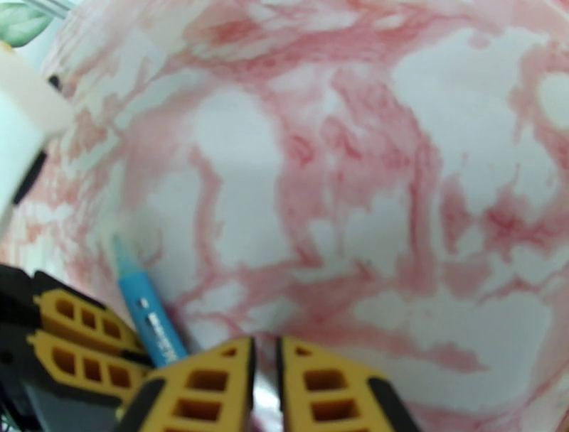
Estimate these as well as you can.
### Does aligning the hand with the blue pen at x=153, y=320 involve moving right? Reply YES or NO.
NO.

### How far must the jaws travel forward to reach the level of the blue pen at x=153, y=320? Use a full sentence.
For the fingertips to be even with the blue pen at x=153, y=320, the arm must advance 0.7 inches.

